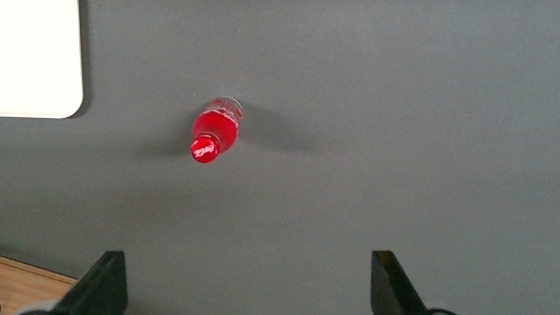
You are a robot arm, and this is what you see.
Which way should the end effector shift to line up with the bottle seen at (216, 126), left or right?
left
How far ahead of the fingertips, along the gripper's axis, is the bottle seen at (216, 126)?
30.4 cm
